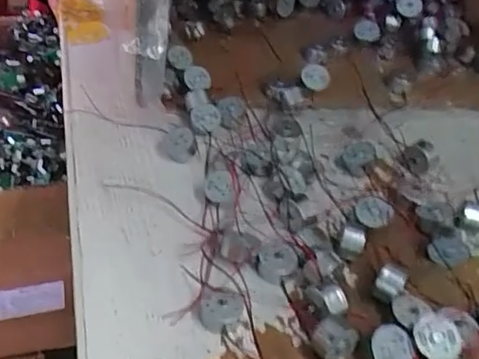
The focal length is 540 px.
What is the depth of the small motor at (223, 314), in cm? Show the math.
Opposite edges: (196, 309), (244, 309)
Real size ≈ 2.7 cm
Size in pixels = 244 − 196 = 48 px
Depth = focal length × real size / size in pixels = 540 × 2.7 / 48 = 30.4 cm
